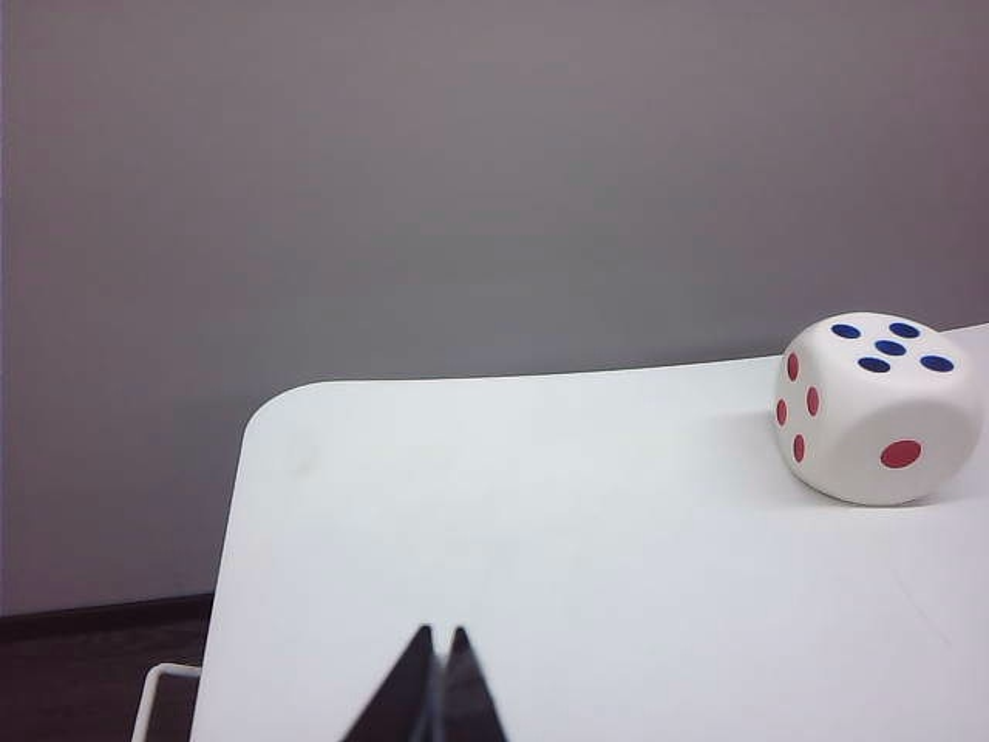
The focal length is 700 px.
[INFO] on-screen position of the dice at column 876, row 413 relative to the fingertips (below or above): above
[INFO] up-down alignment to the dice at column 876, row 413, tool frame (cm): down 11.8
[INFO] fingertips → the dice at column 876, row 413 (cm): 34.0
